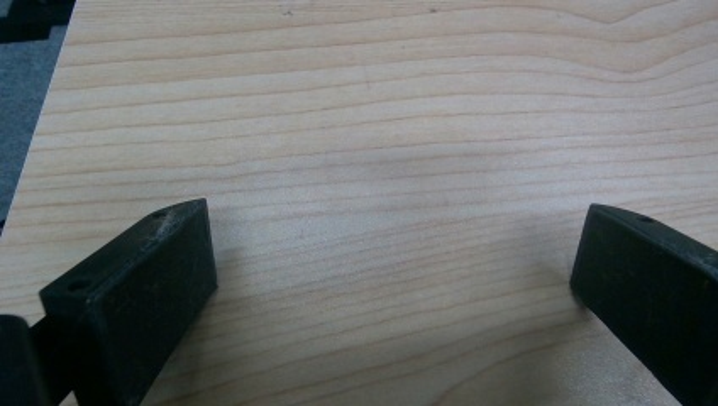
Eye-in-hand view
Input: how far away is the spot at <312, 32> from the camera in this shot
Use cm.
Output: 13.7 cm
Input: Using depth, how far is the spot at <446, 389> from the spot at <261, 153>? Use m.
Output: 0.085 m
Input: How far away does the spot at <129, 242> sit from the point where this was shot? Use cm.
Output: 6.6 cm
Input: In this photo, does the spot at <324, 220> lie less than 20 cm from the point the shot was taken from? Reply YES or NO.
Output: YES
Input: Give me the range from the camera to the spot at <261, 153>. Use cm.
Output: 11.6 cm
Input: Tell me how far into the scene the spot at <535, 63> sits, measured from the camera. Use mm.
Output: 132 mm
